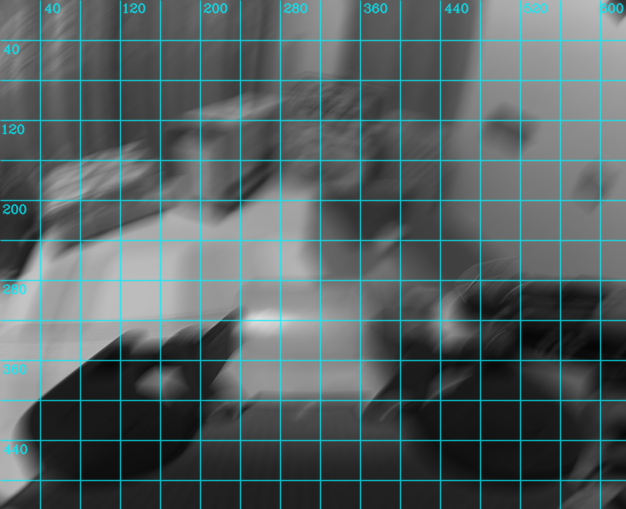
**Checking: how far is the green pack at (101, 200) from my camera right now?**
Roughly 458 millimetres

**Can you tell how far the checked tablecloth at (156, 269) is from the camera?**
Roughly 461 millimetres

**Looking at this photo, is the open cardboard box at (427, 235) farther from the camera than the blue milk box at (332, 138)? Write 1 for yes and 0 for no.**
0

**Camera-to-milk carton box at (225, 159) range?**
Roughly 529 millimetres

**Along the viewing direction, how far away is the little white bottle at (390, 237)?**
Roughly 577 millimetres

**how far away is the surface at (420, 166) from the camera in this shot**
Roughly 870 millimetres

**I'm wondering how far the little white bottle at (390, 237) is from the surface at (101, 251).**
Roughly 581 millimetres

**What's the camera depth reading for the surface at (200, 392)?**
Roughly 63 millimetres

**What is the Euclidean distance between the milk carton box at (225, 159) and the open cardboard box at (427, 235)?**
Roughly 410 millimetres

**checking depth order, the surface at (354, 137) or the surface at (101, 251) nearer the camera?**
The surface at (101, 251)

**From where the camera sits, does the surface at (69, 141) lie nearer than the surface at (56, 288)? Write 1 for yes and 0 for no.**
0

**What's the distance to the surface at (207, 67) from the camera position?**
Roughly 1157 millimetres

